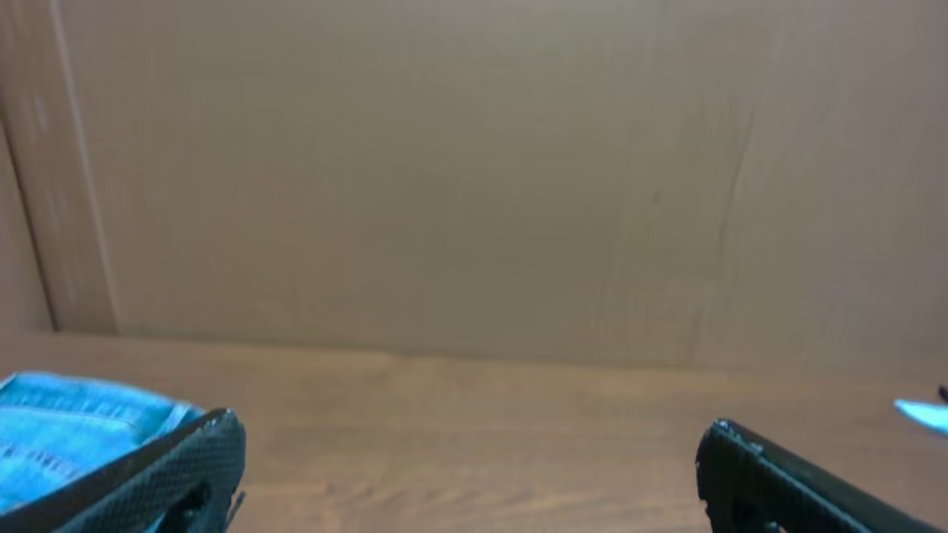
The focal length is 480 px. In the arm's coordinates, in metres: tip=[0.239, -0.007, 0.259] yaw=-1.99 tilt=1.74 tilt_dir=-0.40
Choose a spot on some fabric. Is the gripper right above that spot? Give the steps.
Fabric: pixel (74, 421)
Spot straight below the gripper: below the image
Offset right in the image: about -0.299 m
Offset up in the image: about 0.246 m
Image right, in the arm's axes = (cos(yaw), sin(yaw)) = (cos(-1.99), sin(-1.99)) = (-0.407, -0.913)
Image up, in the arm's axes = (-sin(yaw), cos(yaw)) = (0.913, -0.407)
Move = offset right * image right + offset up * image up = -0.299 * (-0.407, -0.913) + 0.246 * (0.913, -0.407) = (0.346, 0.173) m
New position = tip + move = (0.239, -0.007) + (0.346, 0.173) = (0.585, 0.166) m
Length of the move = sqrt(0.346^2 + 0.173^2) = 0.387 m
Lined up (within 0.02 m)? 0.387 >= 0.02, so no
